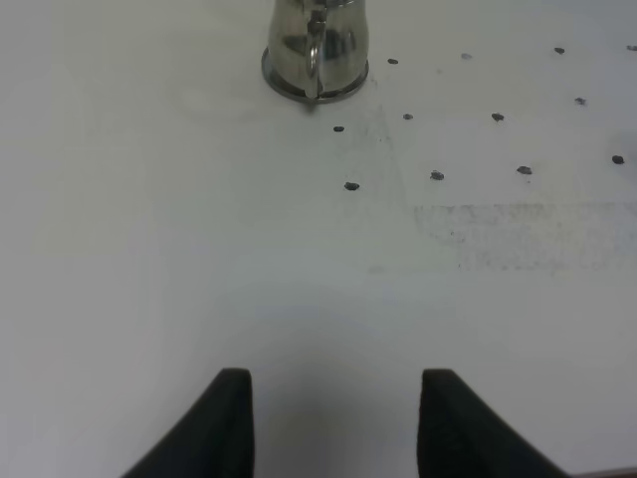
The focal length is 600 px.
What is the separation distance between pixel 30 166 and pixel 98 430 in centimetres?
22.8

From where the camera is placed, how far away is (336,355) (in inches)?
14.84

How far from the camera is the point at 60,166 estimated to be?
471mm

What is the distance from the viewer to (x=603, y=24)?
2.097 feet

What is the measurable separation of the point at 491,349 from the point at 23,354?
0.287 m

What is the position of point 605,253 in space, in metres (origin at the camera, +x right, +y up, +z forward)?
(0.206, -0.013, 0.436)

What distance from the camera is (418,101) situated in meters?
0.549

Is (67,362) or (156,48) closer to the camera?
(67,362)

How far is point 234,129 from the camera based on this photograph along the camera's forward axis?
0.511 metres

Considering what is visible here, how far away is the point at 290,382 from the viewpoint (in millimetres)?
364

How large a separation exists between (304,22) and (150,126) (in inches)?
6.01

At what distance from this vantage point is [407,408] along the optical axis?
0.357 metres

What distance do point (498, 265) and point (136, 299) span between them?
0.247 metres

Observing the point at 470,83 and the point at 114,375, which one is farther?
the point at 470,83

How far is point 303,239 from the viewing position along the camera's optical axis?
17.13 inches

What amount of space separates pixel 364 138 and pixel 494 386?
23.5cm

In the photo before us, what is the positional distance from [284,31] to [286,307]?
23.3 centimetres

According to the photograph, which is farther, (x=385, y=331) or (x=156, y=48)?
(x=156, y=48)

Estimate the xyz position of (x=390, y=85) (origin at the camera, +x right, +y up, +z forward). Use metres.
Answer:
(0.068, 0.139, 0.563)

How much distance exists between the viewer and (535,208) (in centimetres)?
46.3

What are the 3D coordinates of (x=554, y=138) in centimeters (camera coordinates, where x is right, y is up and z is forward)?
(20.1, 8.1, 51.7)
